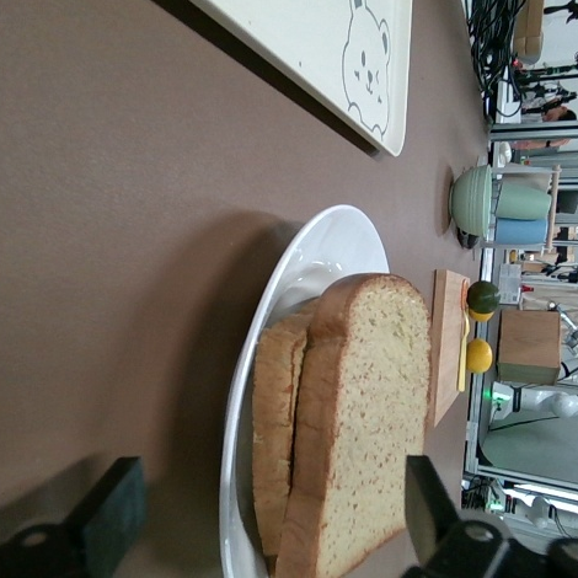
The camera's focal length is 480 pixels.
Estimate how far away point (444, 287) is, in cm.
71.8
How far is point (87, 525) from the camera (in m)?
0.115
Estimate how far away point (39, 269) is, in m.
0.132
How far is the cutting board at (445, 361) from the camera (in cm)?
81.2
